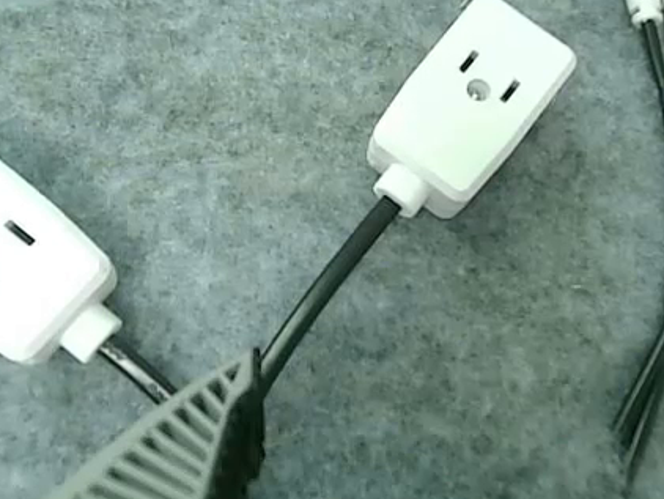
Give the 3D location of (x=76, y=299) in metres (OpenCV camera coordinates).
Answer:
(-0.048, 0.010, 0.135)

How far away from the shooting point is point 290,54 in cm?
16.8

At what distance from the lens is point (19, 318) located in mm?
132

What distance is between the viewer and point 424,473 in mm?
152

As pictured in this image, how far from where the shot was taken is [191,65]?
164 mm

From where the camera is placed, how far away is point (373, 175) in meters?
0.16

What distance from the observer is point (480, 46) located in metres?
0.15

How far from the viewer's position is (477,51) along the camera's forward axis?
0.15 meters

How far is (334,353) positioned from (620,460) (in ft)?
0.22

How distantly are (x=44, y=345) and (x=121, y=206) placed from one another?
1.41 inches

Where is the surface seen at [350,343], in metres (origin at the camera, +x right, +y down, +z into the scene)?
(0.004, 0.020, 0.155)

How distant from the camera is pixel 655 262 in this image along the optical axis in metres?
0.17

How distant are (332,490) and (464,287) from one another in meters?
0.05

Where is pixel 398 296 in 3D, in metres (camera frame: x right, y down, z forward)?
(0.015, 0.011, 0.160)

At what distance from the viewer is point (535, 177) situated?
0.551 feet

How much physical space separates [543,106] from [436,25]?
37mm

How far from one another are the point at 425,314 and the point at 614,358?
1.79 inches

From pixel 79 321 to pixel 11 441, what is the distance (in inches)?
1.20
